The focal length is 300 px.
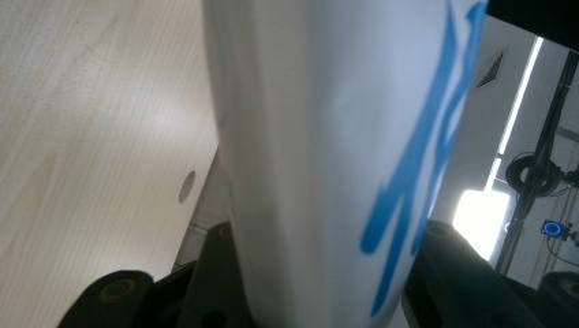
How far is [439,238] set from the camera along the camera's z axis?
76 millimetres

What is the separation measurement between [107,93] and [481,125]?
1835mm

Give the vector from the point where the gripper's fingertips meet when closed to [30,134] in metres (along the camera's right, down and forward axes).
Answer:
(-0.133, -0.021, 0.029)

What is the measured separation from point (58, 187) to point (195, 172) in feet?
0.873

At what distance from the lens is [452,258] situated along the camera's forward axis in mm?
69

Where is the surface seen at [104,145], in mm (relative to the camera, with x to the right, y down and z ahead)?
(-125, -13, 200)

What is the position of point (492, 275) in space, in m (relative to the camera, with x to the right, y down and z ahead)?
(0.044, 0.024, 0.064)

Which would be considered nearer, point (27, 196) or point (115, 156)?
point (27, 196)

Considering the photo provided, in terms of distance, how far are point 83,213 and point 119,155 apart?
4.7cm

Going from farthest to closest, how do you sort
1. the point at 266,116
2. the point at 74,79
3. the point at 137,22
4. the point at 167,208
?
the point at 167,208, the point at 137,22, the point at 74,79, the point at 266,116

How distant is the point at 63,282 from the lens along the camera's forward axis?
0.677 feet

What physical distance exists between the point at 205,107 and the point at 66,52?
9.16 inches

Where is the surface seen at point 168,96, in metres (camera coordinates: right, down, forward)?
(-0.109, -0.061, 0.267)

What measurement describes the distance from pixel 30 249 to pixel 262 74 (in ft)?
0.649

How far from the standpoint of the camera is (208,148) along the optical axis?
455 mm

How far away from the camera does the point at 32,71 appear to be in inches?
5.19

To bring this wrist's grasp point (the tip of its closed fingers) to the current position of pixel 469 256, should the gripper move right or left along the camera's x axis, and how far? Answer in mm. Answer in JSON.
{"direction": "right", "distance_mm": 34}

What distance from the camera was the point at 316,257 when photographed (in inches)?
1.98

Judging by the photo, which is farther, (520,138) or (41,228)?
(520,138)

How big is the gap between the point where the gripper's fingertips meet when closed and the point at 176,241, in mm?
409

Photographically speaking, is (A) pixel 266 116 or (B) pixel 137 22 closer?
(A) pixel 266 116

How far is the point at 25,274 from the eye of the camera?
0.553 feet

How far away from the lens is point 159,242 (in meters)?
0.379

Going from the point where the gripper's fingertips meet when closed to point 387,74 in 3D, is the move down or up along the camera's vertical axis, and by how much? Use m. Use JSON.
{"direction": "up", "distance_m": 0.020}

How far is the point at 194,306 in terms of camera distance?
2.23 inches

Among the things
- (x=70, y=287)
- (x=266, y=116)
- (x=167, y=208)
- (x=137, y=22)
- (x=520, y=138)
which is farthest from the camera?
(x=520, y=138)

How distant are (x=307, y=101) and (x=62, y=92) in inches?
6.43
